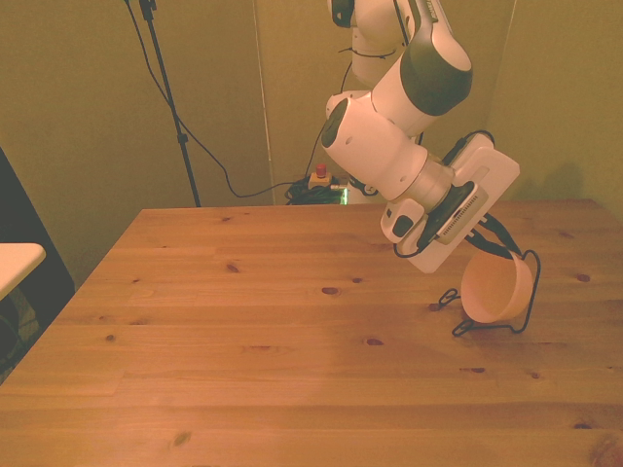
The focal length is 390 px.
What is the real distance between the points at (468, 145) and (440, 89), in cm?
9.8
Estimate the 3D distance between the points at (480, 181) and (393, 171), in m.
0.13
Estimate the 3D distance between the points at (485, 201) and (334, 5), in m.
0.52
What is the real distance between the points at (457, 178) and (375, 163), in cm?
12.2
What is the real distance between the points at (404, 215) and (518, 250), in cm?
19.0
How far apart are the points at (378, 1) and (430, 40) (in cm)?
19.3
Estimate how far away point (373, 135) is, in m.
0.49
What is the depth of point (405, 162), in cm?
50.1
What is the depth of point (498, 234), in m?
0.56
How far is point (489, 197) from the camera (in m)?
0.54
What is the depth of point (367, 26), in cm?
64.6
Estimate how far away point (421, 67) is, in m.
0.47
